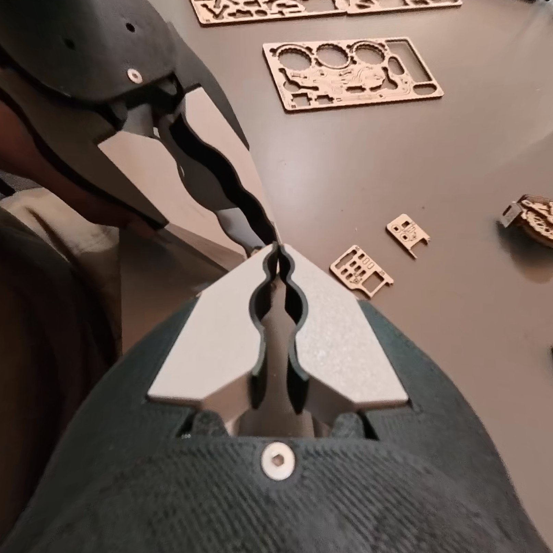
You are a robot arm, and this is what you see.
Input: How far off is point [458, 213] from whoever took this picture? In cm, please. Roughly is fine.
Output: 22 centimetres
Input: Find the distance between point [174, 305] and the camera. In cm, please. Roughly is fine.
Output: 17 centimetres
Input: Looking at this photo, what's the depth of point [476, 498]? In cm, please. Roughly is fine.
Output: 5 centimetres
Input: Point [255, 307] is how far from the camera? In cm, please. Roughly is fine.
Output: 10 centimetres
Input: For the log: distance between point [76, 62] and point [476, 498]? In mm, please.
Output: 175 millimetres
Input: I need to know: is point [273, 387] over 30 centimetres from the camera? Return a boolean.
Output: false
